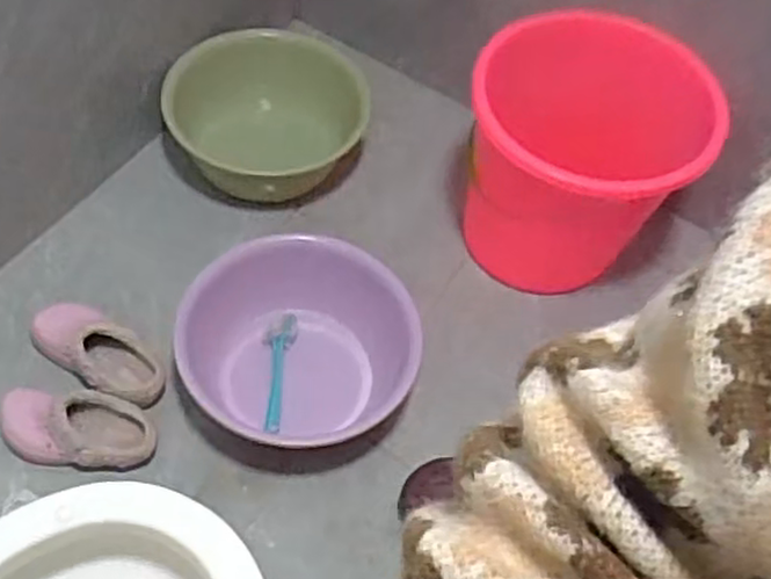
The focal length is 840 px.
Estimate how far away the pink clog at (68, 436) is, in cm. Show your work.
Endpoints: (0, 426), (157, 434)
Physical size ≈ 22.9 cm
Size in the image = √((157 - 0)² + (434 - 426)²) = 157 px
Depth = focal length · physical size / size in the image = 840 · 22.9 / 157 = 122.5 cm
